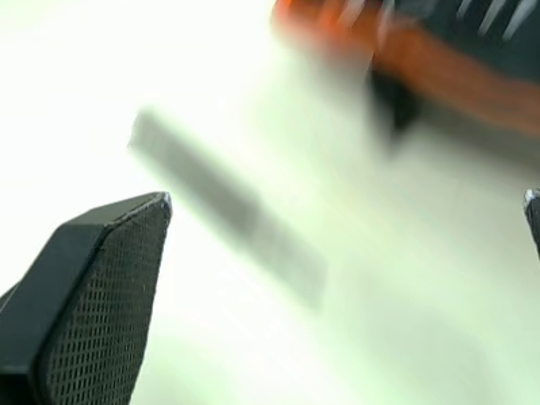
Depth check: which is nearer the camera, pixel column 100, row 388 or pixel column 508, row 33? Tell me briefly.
Pixel column 100, row 388 is closer to the camera.
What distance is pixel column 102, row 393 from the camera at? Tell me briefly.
It's roughly 7.4 centimeters from the lens.
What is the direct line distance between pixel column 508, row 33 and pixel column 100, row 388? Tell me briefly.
Best guess: 18.1 centimeters.
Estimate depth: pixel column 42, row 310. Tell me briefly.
I'd estimate 6.4 centimeters.
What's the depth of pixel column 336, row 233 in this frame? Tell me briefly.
It's about 17.2 centimeters away.
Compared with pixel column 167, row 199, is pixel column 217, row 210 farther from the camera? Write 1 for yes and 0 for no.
1
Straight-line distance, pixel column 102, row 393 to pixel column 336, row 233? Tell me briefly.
roughly 10.8 centimeters
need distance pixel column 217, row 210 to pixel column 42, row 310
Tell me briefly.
I get 12.0 centimeters.
